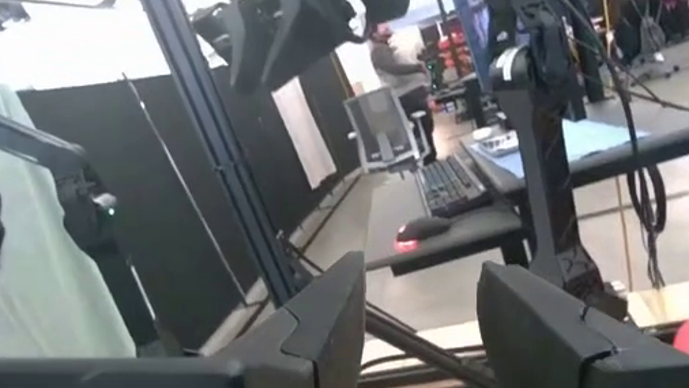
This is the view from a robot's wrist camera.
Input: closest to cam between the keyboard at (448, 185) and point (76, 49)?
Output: keyboard at (448, 185)
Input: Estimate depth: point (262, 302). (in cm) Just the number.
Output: 320.2
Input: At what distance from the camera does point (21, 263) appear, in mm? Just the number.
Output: 1963
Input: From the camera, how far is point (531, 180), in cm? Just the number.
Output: 48.8
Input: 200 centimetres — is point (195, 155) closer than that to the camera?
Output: no
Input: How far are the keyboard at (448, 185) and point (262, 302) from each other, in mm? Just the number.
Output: 2366
